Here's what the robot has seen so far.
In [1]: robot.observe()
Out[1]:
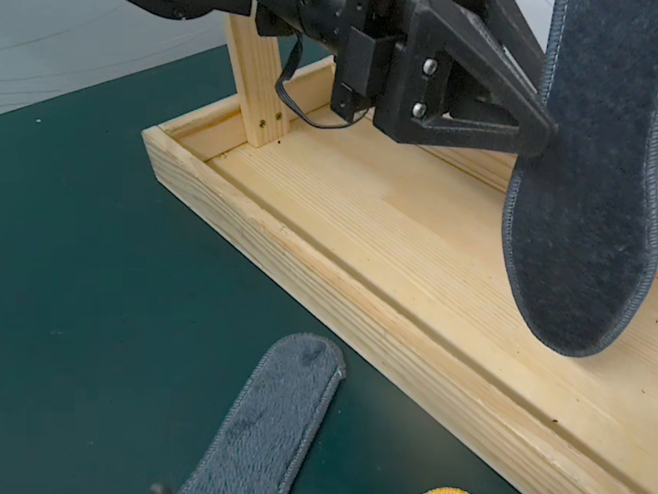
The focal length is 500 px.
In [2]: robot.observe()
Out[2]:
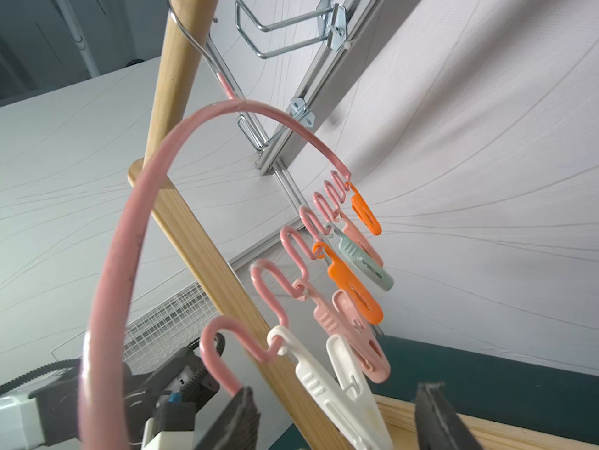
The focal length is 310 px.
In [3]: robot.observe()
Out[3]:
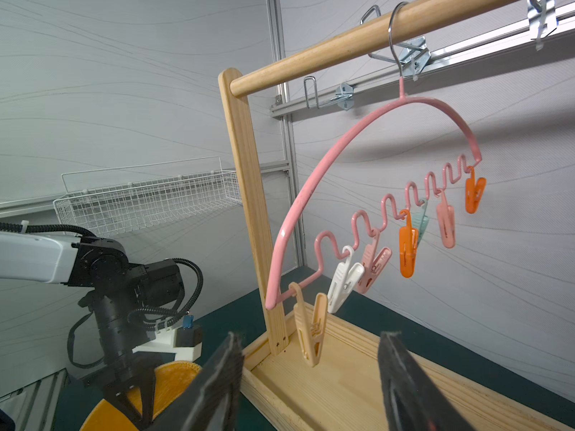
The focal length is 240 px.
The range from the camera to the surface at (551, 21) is 28.1 centimeters.
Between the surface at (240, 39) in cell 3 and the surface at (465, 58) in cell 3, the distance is 66.1 centimeters.
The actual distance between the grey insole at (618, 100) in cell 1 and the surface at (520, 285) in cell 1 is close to 12.2 centimeters.
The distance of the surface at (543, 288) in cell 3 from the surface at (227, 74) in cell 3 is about 65.8 centimeters.
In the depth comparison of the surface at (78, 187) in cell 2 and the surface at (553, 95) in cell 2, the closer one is the surface at (553, 95) in cell 2.
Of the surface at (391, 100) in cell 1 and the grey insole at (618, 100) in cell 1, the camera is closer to the grey insole at (618, 100) in cell 1.
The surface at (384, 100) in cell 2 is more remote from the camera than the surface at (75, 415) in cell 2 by 10.5 centimeters.
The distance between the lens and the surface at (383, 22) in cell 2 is 42.6 centimeters.
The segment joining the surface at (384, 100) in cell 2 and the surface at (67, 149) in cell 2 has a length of 72.7 centimeters.
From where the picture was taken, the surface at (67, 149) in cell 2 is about 77.4 centimeters away.
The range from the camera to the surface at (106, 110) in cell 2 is 81.5 centimeters.
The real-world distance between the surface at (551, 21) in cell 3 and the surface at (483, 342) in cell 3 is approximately 54.3 centimeters.
